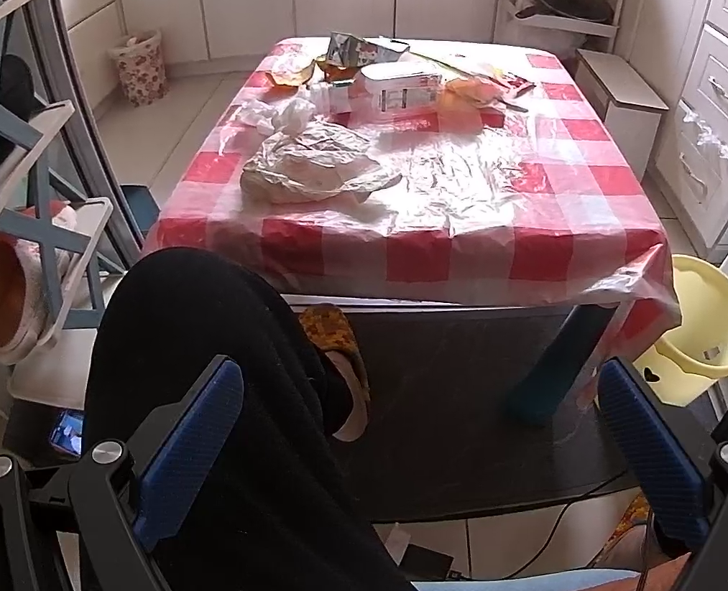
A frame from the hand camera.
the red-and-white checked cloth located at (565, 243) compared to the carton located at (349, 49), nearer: The red-and-white checked cloth.
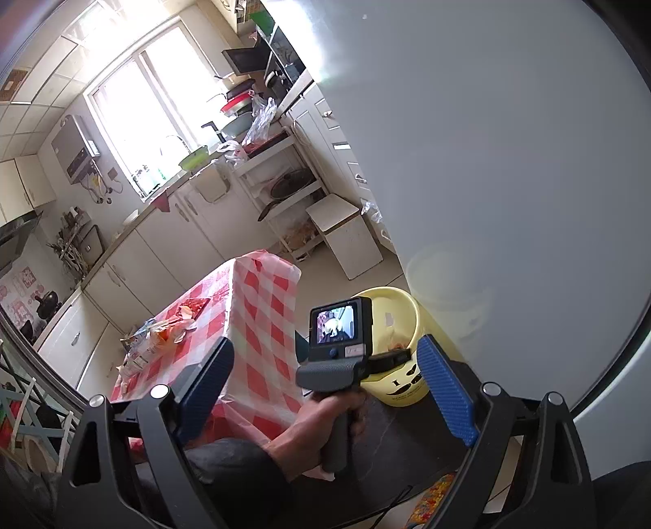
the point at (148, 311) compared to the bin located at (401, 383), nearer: The bin located at (401, 383).
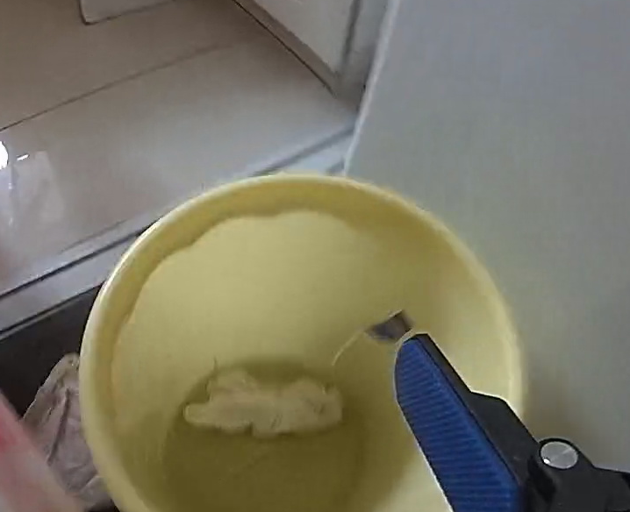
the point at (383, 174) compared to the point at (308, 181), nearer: The point at (308, 181).
